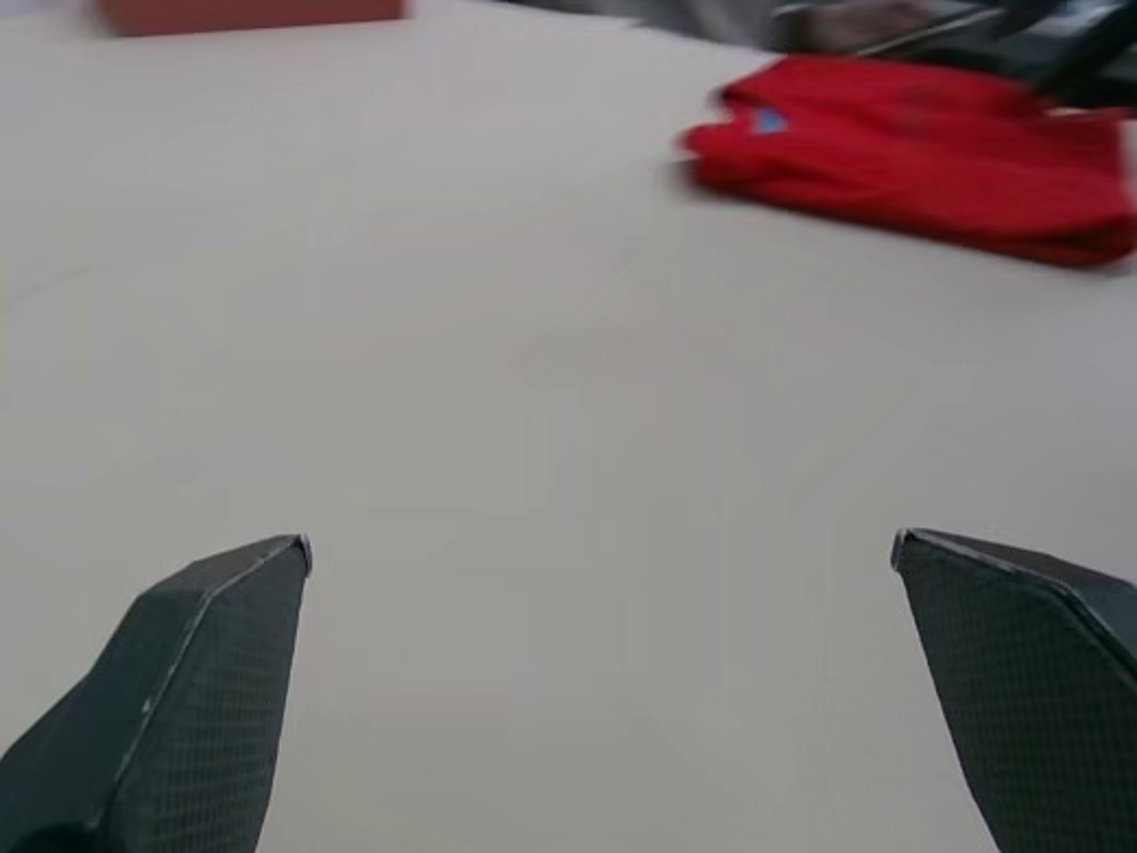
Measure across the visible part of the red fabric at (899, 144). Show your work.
Real span ≈ 22.8 cm
Endpoints: (726, 107), (1129, 193)
Span in pixels = √((1129 − 726)² + (193 − 107)²) = 412 px
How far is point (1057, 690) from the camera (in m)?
0.071
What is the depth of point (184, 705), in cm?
6.5
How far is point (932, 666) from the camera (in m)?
0.093
